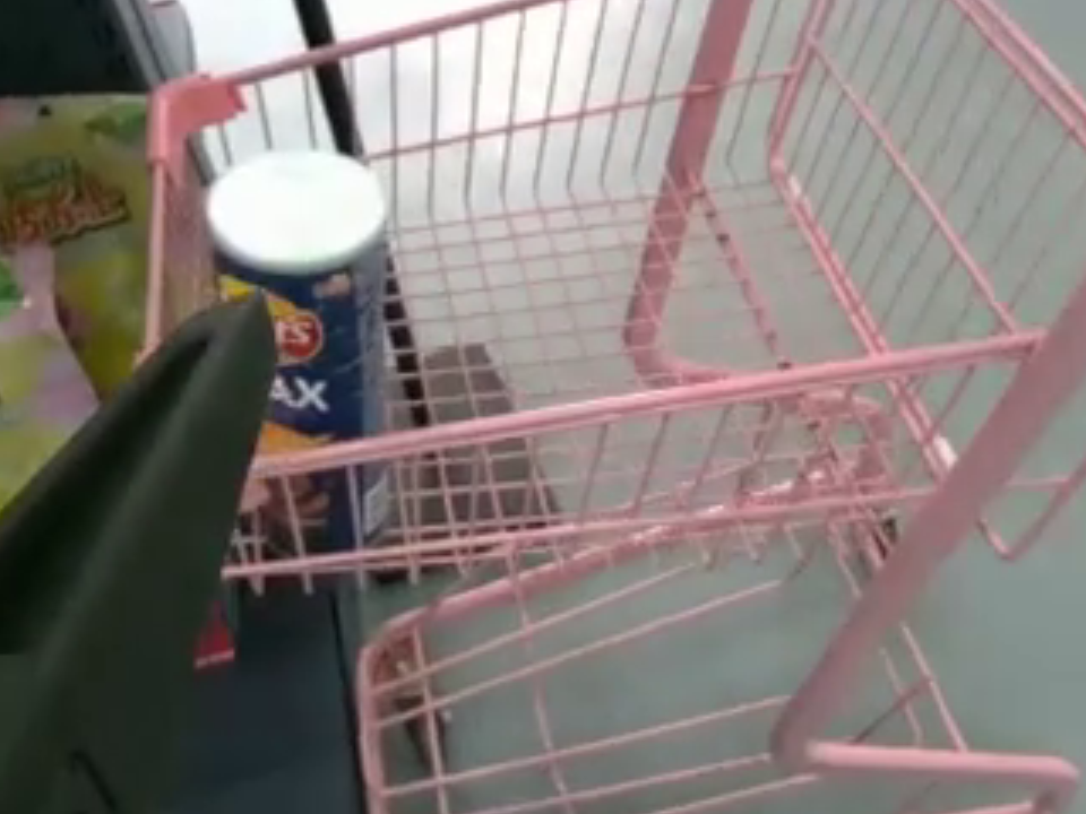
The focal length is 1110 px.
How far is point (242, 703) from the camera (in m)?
1.03
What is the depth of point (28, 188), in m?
0.69
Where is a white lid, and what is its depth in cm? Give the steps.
Pixel: (293, 201)
Edges: (208, 211), (385, 211)
Apparent span = 385 - 208 = 177 px
Real span ≈ 6.6 cm
Depth = focal length · real span / apparent span = 1110 · 6.6 / 177 = 41.4 cm
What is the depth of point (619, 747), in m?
1.14
